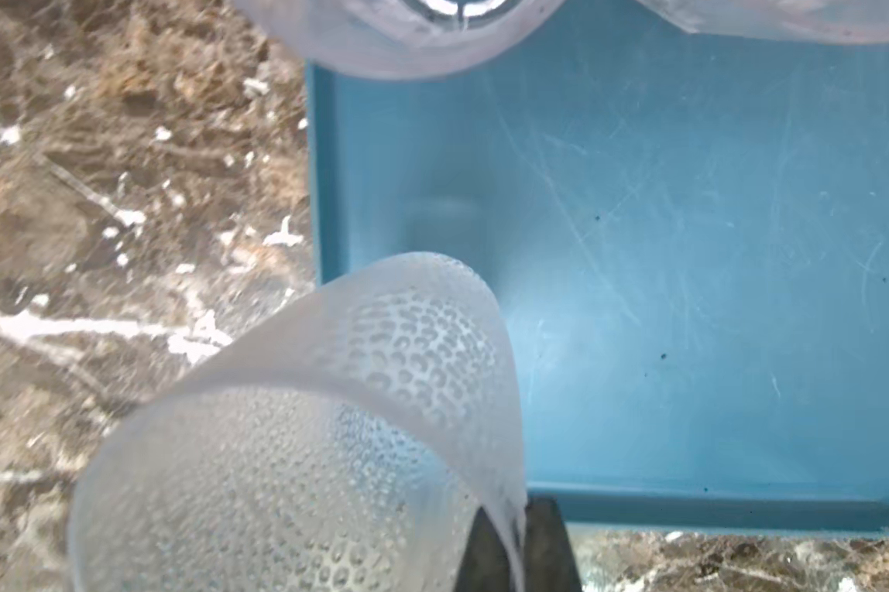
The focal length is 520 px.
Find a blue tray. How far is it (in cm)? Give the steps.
Location: (755, 229)
Endpoints: (624, 525), (715, 37)
Apparent size = √((715 - 624)² + (525 - 37)²) = 496 px
Physical size ≈ 18.7 cm
Depth = focal length · physical size / apparent size = 520 · 18.7 / 496 = 19.6 cm
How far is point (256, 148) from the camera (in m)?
0.193
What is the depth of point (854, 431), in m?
0.222
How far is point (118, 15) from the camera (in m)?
0.181
